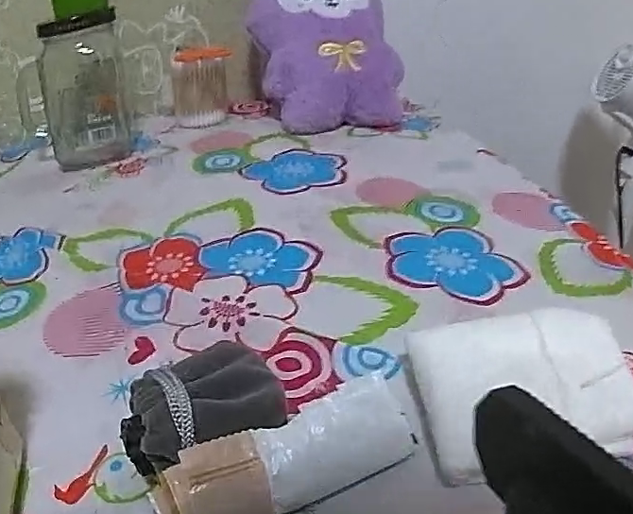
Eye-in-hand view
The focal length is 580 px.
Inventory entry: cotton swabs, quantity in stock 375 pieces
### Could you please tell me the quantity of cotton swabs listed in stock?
375 pieces

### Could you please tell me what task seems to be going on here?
The gripper seems to be reaching towards the folded white item, perhaps to handle it.

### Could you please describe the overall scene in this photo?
A table with a colourful floral covering holds a purple plush toy, a glass jar with a handle and a container of cotton swabs towards the back. Nearer the camera are a dark grey drawstring pouch, a tan and white packet and a folded white cloth. A dark gripper part reaches in from the lower right, and part of a small fan shows at the right edge.

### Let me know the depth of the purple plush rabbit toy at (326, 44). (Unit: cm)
approximately 52.8 centimetres

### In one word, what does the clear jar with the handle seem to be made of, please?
Glass

